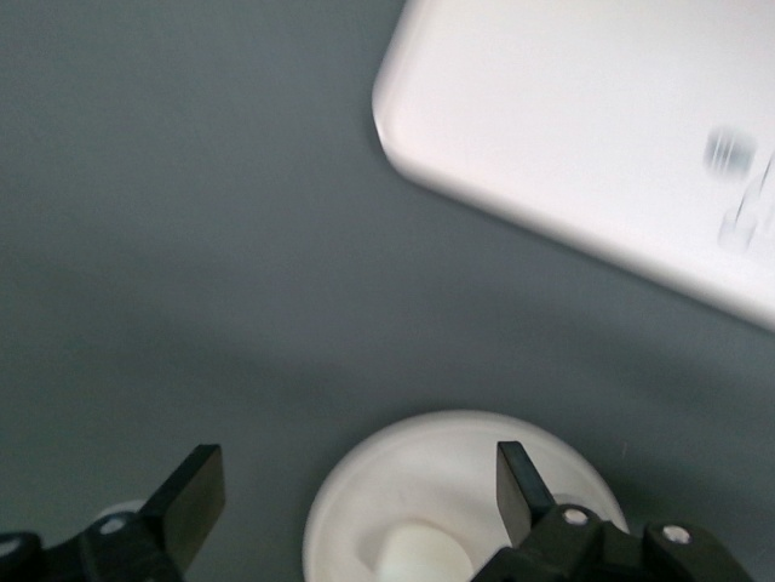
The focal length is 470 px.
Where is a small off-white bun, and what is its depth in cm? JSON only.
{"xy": [418, 554], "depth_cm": 30.6}
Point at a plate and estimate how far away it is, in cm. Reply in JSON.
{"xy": [400, 473], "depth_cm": 29.8}
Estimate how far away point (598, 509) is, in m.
0.28
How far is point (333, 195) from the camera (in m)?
0.30
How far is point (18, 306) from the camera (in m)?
0.32
